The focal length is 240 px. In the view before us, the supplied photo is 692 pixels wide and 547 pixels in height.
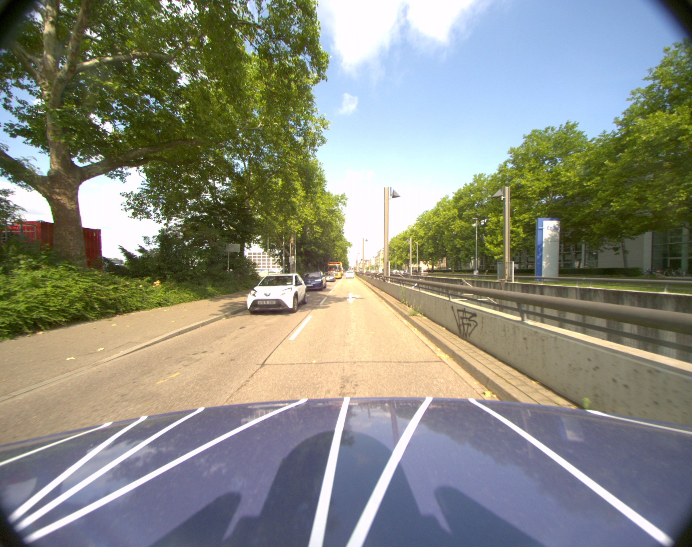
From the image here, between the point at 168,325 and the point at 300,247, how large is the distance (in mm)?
37827

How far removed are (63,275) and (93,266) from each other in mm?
3868

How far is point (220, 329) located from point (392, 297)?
25.8 ft

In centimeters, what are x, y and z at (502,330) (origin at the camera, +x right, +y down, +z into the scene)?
(225, 78, 353)

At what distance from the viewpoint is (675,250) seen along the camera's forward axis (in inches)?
1360

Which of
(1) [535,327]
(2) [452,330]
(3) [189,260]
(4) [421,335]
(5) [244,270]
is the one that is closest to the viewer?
(1) [535,327]

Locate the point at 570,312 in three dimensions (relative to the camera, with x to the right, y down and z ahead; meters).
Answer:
(10.04, 1.62, 10.95)

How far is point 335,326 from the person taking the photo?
7.30 m

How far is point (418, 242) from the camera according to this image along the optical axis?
68.0 m

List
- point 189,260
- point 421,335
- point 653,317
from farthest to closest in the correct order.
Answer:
1. point 189,260
2. point 653,317
3. point 421,335

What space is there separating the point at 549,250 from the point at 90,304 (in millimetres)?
29488

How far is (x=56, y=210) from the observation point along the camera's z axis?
23.6 feet

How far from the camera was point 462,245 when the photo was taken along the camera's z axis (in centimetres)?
3980

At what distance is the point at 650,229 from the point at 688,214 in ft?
12.6

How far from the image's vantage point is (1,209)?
5.99 m

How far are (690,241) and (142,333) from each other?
211 feet

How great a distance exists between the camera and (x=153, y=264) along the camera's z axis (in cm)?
1111

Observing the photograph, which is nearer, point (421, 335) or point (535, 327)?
point (535, 327)

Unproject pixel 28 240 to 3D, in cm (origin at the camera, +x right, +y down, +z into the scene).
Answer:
(-1642, -183, 1252)

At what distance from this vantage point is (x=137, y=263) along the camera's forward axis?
10865 millimetres

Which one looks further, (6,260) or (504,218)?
(504,218)

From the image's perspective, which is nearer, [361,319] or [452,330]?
[452,330]

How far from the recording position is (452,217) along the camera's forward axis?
137ft
